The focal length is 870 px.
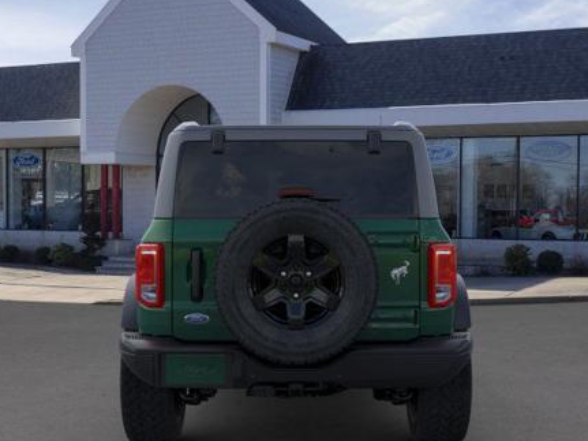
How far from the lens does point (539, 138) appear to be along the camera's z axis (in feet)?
73.0

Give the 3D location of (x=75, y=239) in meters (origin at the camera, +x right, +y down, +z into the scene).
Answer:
(-6.66, 0.58, 26.51)

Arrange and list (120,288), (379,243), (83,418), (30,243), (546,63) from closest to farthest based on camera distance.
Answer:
(379,243)
(83,418)
(120,288)
(546,63)
(30,243)

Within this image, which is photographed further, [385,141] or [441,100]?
[441,100]

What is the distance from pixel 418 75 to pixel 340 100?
211 centimetres

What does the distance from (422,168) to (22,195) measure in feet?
80.1

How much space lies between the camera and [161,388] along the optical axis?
5820mm

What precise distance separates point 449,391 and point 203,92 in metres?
17.9

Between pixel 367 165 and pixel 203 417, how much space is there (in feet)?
8.68

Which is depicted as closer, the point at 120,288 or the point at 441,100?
the point at 120,288

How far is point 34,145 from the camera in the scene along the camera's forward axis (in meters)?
27.9

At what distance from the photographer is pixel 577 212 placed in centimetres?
2194

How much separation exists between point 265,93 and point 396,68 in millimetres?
3655

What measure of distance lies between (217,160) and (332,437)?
2247 mm

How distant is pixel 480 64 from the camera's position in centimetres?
2214

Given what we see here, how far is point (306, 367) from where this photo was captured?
5482mm

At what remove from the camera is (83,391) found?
8.07 m

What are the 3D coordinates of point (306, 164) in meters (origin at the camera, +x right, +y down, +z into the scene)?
(0.08, -0.38, 5.94)

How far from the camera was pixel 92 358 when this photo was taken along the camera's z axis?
32.1ft

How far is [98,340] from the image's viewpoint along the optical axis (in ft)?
36.5

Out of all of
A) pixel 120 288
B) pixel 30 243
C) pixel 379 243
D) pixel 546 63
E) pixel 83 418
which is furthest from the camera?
pixel 30 243

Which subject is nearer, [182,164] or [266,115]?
[182,164]

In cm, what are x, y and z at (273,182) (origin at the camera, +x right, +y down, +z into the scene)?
(-14, -26, 592)
